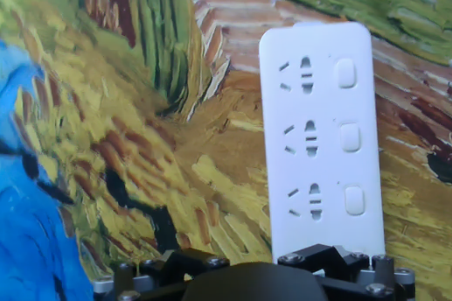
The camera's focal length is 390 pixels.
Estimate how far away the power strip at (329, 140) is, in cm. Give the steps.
Actual size ≈ 7.3 cm
Endpoints: (264, 145), (377, 137)
Apparent size = √((377 − 264)² + (145 − 137)²) = 113 px
Distance = focal length × actual size ÷ apparent size = 390 × 7.3 ÷ 113 = 25.2 cm
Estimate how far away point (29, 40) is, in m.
0.282
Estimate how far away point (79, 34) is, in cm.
28.3
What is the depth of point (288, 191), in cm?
25.6
